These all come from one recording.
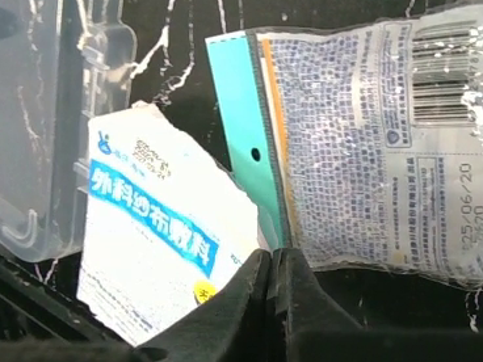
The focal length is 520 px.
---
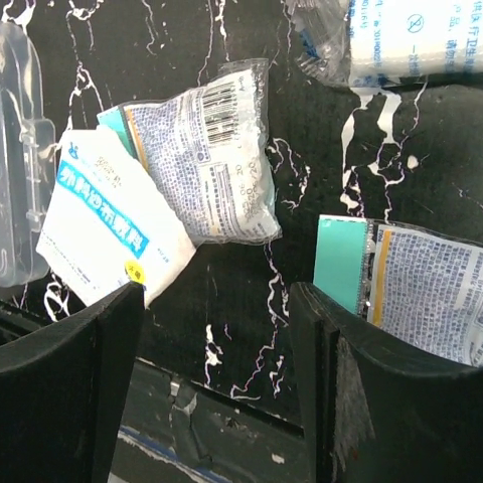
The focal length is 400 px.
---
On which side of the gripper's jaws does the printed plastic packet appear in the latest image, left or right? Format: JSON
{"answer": "left"}
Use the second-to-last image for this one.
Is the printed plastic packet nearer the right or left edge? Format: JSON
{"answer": "right"}
